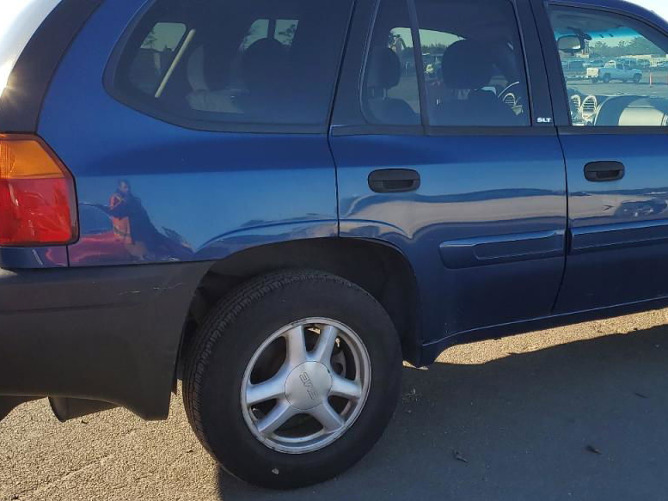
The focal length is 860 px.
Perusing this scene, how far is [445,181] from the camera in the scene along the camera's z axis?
3.31 meters

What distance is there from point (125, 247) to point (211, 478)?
1048 millimetres

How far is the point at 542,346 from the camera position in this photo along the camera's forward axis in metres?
4.76

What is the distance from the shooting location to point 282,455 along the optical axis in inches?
125

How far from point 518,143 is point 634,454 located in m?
1.36

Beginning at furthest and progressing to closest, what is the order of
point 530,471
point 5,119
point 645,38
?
point 645,38 → point 530,471 → point 5,119

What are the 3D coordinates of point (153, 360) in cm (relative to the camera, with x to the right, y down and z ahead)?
(-60, 37, 295)

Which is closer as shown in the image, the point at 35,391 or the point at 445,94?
the point at 35,391

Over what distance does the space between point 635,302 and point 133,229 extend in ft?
7.85

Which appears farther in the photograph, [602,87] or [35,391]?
[602,87]

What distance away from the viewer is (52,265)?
2768mm

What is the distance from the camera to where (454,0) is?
3562 millimetres

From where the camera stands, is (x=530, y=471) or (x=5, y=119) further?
(x=530, y=471)

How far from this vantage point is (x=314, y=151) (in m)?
3.10

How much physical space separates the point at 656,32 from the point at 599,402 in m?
1.81

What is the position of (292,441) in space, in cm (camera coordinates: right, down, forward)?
(-15, 71, 323)

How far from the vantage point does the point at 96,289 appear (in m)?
2.80

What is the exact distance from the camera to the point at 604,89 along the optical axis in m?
3.90

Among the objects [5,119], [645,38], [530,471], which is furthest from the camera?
[645,38]

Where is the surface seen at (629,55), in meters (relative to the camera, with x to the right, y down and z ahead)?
(1.41, -0.94, 4.01)

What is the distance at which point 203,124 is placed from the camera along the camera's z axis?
2.98 meters

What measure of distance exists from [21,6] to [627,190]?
2.56 metres

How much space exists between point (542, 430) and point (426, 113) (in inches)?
57.3
